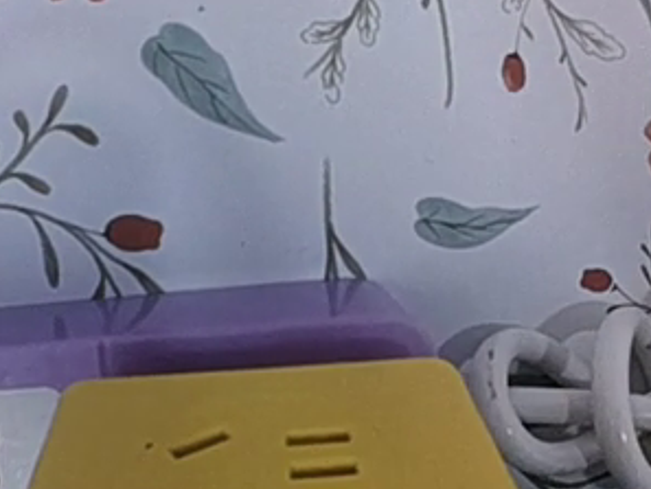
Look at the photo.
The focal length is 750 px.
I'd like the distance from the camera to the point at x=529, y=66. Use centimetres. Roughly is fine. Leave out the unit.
15
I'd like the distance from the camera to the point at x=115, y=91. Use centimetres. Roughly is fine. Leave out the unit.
14
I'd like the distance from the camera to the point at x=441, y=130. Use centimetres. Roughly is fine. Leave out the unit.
15
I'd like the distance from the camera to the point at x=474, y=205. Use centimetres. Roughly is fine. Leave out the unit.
15
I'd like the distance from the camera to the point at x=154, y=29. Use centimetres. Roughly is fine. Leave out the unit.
14
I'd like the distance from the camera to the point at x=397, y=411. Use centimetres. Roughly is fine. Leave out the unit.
9
